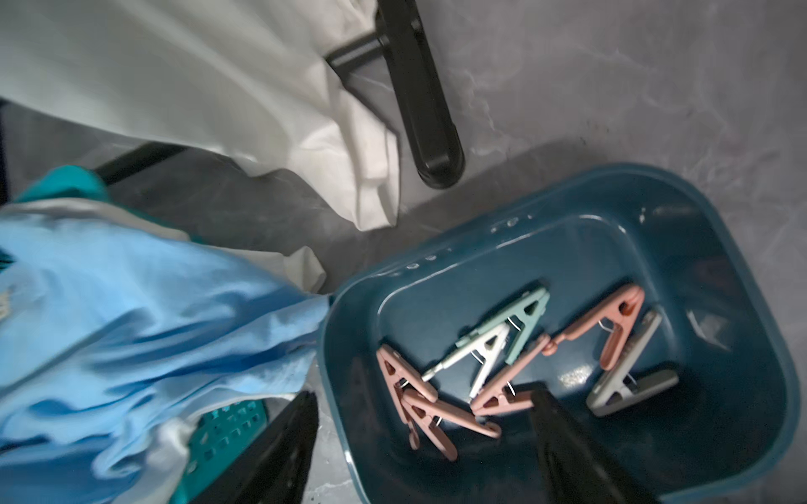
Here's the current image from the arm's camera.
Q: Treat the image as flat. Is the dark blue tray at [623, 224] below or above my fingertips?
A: In the image, the dark blue tray at [623, 224] is above the fingertips.
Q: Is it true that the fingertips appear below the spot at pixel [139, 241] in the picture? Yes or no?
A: Yes.
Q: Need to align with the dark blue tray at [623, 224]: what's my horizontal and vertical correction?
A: You'd go 0.146 m to the right and 0.010 m up.
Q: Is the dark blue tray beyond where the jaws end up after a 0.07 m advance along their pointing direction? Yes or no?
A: Yes.
